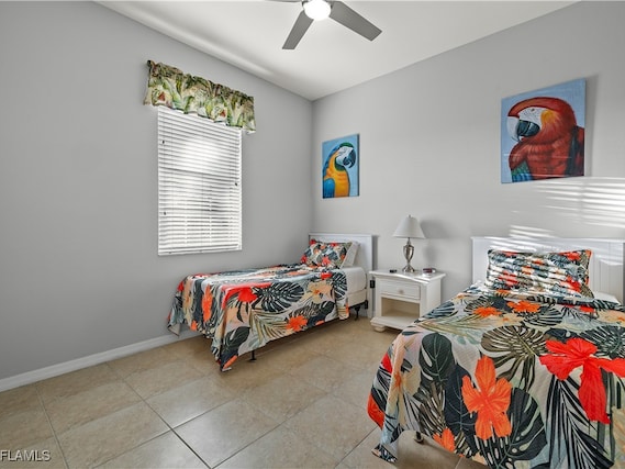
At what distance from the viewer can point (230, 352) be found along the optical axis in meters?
2.40

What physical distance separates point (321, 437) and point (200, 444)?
0.63 m

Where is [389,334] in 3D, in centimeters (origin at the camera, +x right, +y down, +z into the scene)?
(80, 103, 316)

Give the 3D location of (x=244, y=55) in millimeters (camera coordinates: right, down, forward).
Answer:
(-713, -1893, 3307)

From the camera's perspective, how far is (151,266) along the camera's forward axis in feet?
9.64

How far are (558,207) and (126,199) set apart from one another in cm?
370

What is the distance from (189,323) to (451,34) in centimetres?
364

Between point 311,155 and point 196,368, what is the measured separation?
3.06 meters

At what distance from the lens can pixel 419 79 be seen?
11.0 ft

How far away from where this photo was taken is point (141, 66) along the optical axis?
2.85 m

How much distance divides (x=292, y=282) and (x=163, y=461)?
1616 millimetres

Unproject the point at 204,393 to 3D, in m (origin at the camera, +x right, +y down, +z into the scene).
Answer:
(-0.72, 1.07, 2.12)

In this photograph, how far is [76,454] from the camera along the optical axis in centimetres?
159

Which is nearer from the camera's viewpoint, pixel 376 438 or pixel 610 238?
pixel 376 438

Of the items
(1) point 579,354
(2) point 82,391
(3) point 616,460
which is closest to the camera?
(3) point 616,460

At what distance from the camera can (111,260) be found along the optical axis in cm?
269

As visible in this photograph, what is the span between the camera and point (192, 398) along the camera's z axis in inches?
81.4

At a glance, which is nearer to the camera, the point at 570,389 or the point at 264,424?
the point at 570,389

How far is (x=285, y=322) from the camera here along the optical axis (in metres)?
2.80

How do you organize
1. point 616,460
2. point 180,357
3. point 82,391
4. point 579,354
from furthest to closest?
point 180,357, point 82,391, point 579,354, point 616,460

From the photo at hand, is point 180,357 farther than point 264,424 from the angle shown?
Yes

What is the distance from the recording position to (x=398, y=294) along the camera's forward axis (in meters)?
3.11

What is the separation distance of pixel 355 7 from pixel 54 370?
370 centimetres
